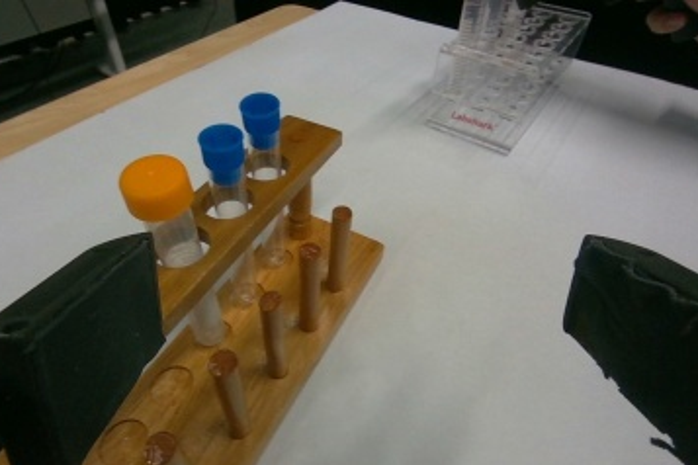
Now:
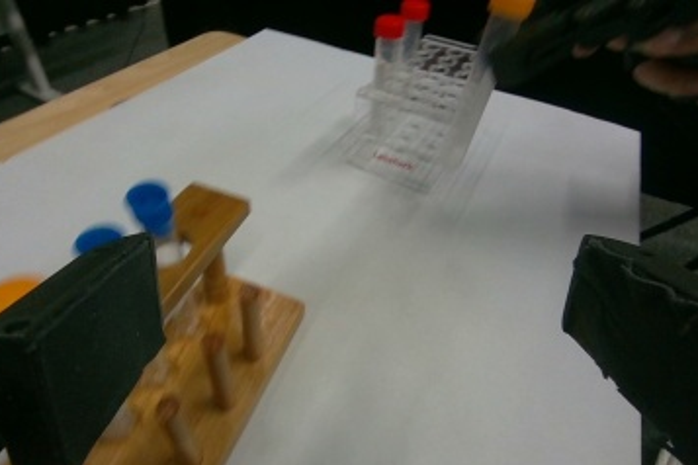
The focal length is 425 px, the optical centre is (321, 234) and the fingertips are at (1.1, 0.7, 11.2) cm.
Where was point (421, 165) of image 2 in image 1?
[502, 125]
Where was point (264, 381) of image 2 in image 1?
[345, 311]
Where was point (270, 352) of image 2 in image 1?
[351, 286]
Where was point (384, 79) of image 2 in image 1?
[469, 36]
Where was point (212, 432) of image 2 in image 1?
[297, 348]
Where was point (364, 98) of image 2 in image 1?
[448, 55]
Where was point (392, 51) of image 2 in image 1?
[478, 12]
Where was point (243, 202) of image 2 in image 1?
[336, 132]
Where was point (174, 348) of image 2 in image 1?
[259, 276]
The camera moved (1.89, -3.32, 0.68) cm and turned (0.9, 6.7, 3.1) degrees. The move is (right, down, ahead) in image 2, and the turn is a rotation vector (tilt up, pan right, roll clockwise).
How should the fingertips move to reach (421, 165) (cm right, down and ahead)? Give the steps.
Match in image 1: (502, 125)
Lens distortion: small
With the camera's turn undone = (502, 125) rotated by (-0.9, -6.7, -3.1) degrees = (440, 128)
Shift in y = 128 - 165 = -37 px
Pixels from centre = 128 - 234 = -106 px
Depth = (focal length * move down - pixels from centre * move ahead) / shift = (425 * (-3.32) - (-106) * 0.68) / (-37) = (-1411 - (-72.08)) / (-37) = -1338.92 / (-37) = 36.2 cm
Right of the camera = (x - centre x) * depth / focal length = (421 - 321) * 36.2 / 425 = 8.5 cm
Down from the camera = (y - centre y) * depth / focal length = (165 - 234) * 36.2 / 425 = -5.9 cm
From the fingertips = (right, down, depth) - fingertips = (8.5, -5.9, 36.2) - (1.1, 0.7, 11.2) = (7.4, -6.6, 25.0) cm
Between the fingers? no
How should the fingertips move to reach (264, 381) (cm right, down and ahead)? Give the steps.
Match in image 1: (345, 311)
Lens distortion: small
With the camera's turn undone = (345, 311) rotated by (-0.9, -6.7, -3.1) degrees = (300, 318)
Shift in y = 318 - 381 = -63 px
Pixels from centre = 318 - 234 = 84 px
Depth = (focal length * move down - pixels from centre * move ahead) / shift = (425 * (-3.32) - 84 * 0.68) / (-63) = (-1411 - 57.12) / (-63) = -1468.12 / (-63) = 23.3 cm
Right of the camera = (x - centre x) * depth / focal length = (264 - 321) * 23.3 / 425 = -3.1 cm
Down from the camera = (y - centre y) * depth / focal length = (381 - 234) * 23.3 / 425 = 8.1 cm
From the fingertips = (right, down, depth) - fingertips = (-3.1, 8.1, 23.3) - (1.1, 0.7, 11.2) = (-4.2, 7.4, 12.1) cm
Between the fingers? no
